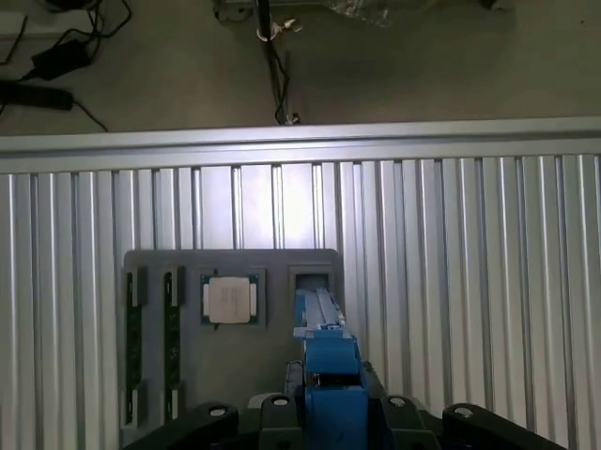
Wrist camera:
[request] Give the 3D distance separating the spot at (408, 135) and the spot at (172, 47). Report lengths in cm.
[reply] around 112.9 centimeters
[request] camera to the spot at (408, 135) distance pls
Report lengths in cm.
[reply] around 36.4 centimeters
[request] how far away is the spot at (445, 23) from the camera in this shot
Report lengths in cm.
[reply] around 122.0 centimeters
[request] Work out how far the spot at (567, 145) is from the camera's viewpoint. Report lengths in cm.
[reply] around 36.5 centimeters
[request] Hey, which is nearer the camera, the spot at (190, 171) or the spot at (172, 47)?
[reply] the spot at (190, 171)
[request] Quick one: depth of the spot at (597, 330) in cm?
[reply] around 35.9 centimeters
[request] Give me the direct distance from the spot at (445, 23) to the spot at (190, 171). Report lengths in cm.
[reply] around 121.9 centimeters
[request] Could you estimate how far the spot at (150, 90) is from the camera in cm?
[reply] around 121.3 centimeters
